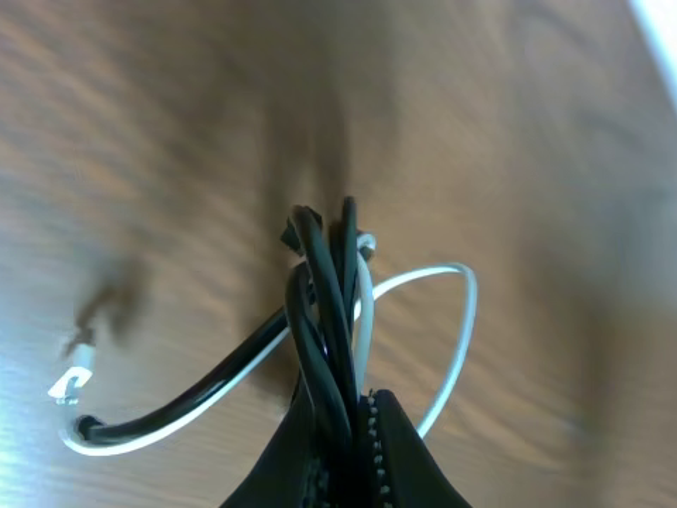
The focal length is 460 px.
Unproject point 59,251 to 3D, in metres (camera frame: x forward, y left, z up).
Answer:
(0.175, 0.105, 0.001)

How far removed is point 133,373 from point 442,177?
0.628 ft

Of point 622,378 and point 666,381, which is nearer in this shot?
point 622,378

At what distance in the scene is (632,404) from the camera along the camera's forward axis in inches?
18.38

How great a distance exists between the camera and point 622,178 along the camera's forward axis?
1.237 ft

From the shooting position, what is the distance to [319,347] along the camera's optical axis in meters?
0.10

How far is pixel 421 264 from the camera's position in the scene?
0.896 ft

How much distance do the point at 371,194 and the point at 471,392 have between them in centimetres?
17.0

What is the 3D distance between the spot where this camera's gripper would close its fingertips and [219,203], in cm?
13.3

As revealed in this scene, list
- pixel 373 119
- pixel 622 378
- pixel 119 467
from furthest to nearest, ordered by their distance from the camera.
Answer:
1. pixel 622 378
2. pixel 373 119
3. pixel 119 467

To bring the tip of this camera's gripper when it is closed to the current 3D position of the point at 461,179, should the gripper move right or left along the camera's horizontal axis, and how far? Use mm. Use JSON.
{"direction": "right", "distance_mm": 74}

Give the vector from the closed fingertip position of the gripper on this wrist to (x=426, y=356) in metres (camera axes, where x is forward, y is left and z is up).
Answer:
(0.195, -0.055, -0.031)

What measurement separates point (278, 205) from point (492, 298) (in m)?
0.17

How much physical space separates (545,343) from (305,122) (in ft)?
0.87

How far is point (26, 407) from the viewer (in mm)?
178

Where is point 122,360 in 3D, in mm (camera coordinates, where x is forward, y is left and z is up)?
(194, 91, -45)

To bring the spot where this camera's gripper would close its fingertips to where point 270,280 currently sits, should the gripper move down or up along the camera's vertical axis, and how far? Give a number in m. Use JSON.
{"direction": "up", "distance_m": 0.021}

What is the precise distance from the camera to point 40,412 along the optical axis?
0.594ft

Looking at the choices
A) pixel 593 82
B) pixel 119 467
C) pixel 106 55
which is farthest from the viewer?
pixel 593 82

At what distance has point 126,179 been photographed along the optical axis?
18.2 centimetres

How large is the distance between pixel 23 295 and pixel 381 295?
0.17 meters

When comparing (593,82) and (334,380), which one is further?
(593,82)

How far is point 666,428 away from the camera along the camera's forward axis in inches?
20.92

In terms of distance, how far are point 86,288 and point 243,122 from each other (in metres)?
0.09

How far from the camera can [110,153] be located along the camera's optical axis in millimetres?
177

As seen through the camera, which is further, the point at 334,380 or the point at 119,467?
the point at 119,467

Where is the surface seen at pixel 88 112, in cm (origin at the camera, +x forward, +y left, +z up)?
(17.1, 9.3, 5.3)
